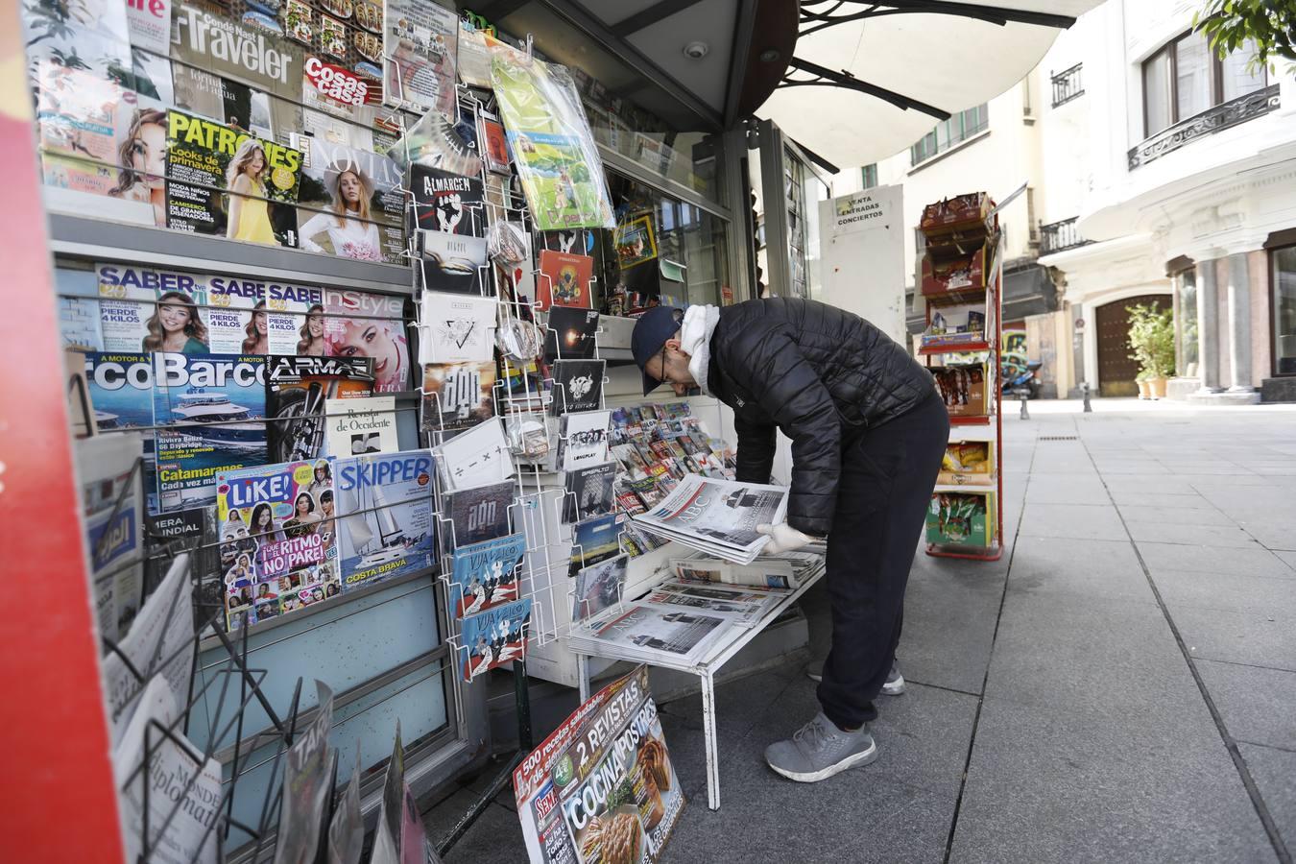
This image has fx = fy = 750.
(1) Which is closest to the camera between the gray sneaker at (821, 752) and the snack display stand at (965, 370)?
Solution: the gray sneaker
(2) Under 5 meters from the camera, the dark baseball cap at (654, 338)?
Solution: yes
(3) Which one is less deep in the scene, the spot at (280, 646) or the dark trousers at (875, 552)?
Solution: the spot at (280, 646)
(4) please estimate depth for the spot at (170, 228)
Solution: approximately 1.39 meters
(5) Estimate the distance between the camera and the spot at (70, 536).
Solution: approximately 0.76 meters
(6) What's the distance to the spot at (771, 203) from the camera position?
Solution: approximately 3.57 meters
